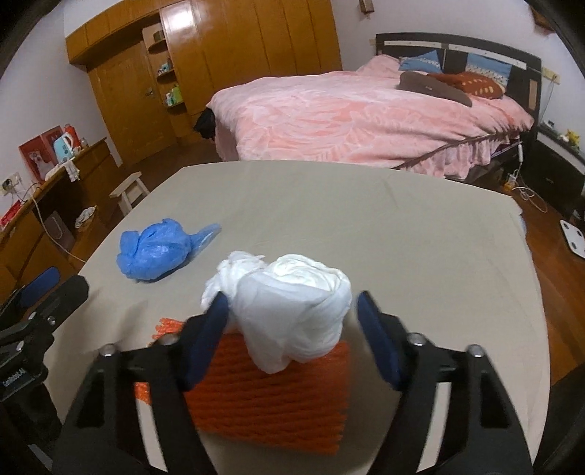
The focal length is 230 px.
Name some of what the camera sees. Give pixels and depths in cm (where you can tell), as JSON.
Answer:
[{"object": "pink bed", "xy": [347, 117], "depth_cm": 45.8}, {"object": "beige table", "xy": [366, 219], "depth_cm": 20.1}, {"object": "orange foam net", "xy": [271, 387]}, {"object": "crumpled blue plastic bag", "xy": [157, 251], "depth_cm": 17.4}, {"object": "white plastic wad", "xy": [293, 300], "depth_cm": 9.7}]

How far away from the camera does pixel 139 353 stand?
2.35 inches

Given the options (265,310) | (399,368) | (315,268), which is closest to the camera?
(399,368)

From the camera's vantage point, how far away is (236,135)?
19.73 inches

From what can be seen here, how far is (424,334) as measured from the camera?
0.384 feet

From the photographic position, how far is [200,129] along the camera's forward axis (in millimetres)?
1441

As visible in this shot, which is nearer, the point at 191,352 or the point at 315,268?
the point at 191,352

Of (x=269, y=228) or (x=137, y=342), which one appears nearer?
(x=137, y=342)

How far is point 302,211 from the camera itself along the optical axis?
0.225m

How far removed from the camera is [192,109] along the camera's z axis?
2.251m

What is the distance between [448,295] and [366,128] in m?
0.444

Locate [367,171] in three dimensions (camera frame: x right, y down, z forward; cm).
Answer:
(9.3, -8.5, 26.1)

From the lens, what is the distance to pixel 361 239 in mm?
185

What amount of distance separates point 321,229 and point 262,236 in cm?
5.5

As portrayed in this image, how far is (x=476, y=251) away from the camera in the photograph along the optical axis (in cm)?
15.0

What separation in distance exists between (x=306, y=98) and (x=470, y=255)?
51.9 centimetres

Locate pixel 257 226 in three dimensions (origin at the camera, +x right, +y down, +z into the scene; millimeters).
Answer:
(-36, -13, 220)

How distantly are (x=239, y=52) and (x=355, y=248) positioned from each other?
3.037 meters
